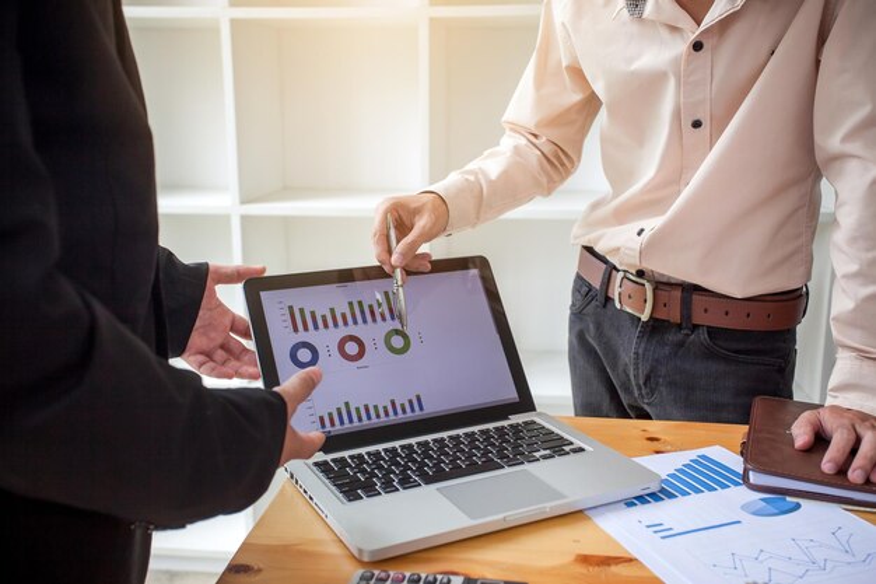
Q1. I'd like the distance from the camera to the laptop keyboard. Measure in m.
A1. about 1.29 metres

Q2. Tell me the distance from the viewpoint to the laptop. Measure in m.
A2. about 1.36 metres

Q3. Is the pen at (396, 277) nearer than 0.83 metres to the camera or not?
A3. no

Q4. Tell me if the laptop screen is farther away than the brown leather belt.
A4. no

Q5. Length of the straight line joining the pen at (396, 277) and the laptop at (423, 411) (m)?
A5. about 0.15 metres

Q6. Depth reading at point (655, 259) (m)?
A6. about 1.60 metres

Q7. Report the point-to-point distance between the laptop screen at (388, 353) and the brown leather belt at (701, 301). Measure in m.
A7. about 0.46 metres

